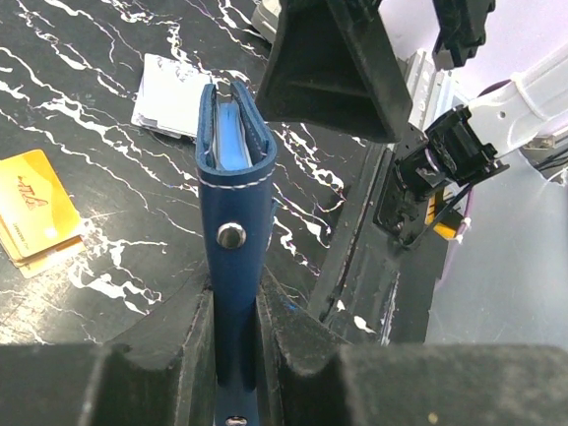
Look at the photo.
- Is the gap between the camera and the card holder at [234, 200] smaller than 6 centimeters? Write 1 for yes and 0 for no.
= 0
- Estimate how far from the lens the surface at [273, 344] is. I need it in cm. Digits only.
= 7.9
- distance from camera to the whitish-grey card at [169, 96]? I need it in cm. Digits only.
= 44.6
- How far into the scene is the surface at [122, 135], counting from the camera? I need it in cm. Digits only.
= 41.7
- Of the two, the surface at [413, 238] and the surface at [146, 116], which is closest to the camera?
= surface at [146, 116]
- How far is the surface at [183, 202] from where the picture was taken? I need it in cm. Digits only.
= 42.2
